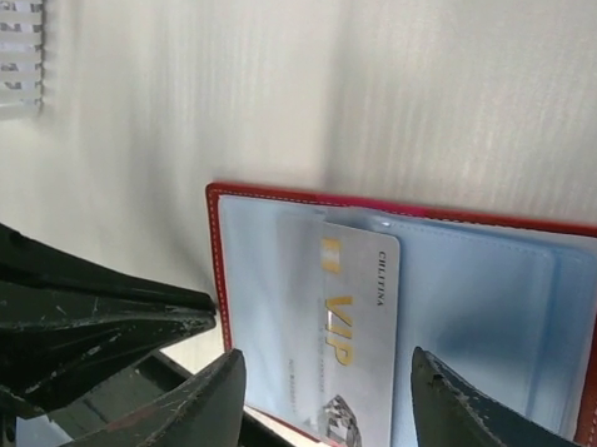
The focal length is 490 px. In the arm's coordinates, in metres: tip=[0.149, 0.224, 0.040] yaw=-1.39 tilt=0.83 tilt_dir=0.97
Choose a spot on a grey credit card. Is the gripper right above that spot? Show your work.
Grey credit card: at (358, 258)
Where the gripper would land: (376, 332)
Gap right in the picture ≈ -0.008 m
Gap up in the picture ≈ 0.025 m
Picture right, in the arm's axes = (cos(yaw), sin(yaw)) = (cos(-1.39), sin(-1.39)) = (0.180, -0.984)
Picture up, in the arm's axes = (-sin(yaw), cos(yaw)) = (0.984, 0.180)
Move = gap right × picture right + gap up × picture up = -0.008 × (0.180, -0.984) + 0.025 × (0.984, 0.180) = (0.023, 0.012) m
Target = tip + move = (0.149, 0.224) + (0.023, 0.012) = (0.172, 0.236) m
Distance to move = √(0.023² + 0.012²) = 0.026 m
Lined up (within 0.02 m)? 0.026 ≥ 0.02, so no
